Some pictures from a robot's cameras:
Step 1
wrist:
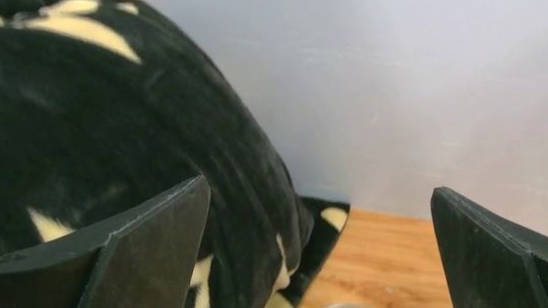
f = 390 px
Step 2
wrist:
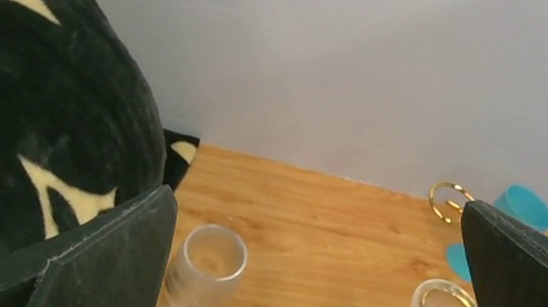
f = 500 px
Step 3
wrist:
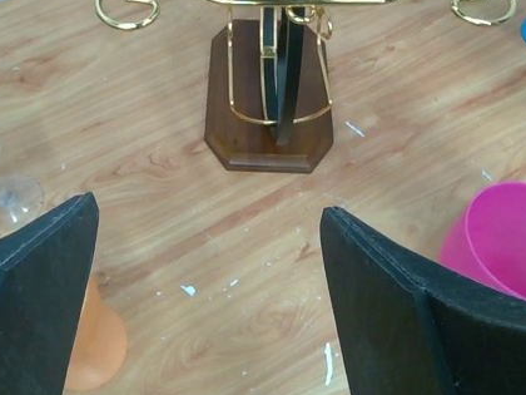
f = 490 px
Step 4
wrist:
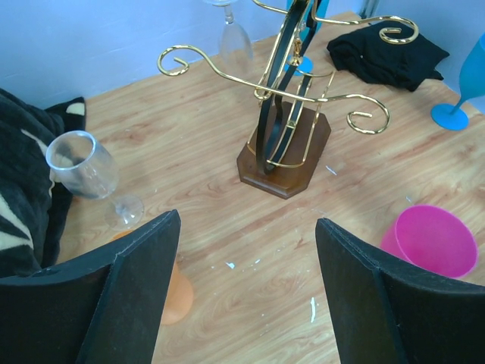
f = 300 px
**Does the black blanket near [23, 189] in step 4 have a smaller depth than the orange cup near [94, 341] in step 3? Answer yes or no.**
yes

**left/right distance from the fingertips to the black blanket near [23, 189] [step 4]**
left 29.1 centimeters

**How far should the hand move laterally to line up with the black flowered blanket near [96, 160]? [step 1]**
left 12.2 centimeters

